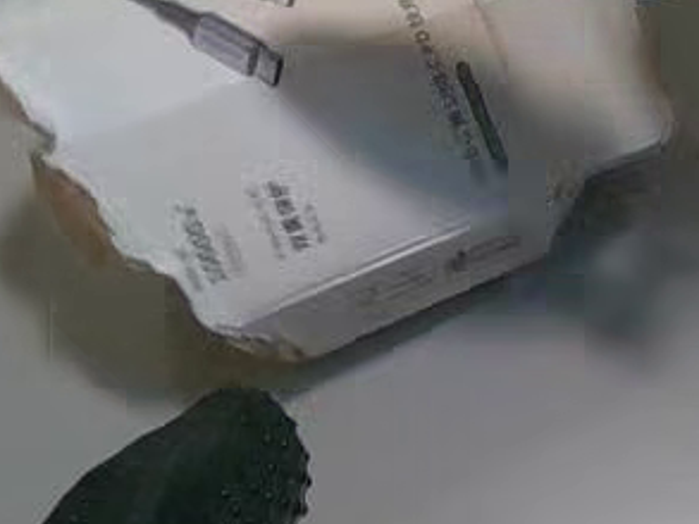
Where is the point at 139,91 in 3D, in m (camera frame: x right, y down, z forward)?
(-0.033, -0.027, 0.170)

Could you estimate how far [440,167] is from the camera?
16.9cm

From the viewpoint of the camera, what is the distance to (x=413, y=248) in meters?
0.17

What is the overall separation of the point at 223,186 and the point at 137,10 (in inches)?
1.36

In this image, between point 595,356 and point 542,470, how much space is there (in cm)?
2.5

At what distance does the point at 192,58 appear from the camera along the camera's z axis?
0.562 feet

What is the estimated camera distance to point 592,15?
0.18 metres

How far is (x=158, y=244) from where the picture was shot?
0.17 metres

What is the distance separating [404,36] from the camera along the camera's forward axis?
0.569 ft

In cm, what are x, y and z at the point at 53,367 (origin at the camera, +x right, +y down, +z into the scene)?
(-5.7, 2.1, 20.0)

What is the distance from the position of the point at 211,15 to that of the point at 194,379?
2.65 inches

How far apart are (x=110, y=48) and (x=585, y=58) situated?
0.08 m

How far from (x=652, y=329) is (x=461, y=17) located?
0.222 feet

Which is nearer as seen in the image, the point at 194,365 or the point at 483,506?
the point at 483,506

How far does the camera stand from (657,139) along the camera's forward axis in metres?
0.17

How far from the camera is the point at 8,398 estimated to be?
198 mm

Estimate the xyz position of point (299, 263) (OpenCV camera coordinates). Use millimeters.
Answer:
(-8, 0, 166)

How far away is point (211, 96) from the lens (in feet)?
0.55

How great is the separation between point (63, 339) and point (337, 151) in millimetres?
74
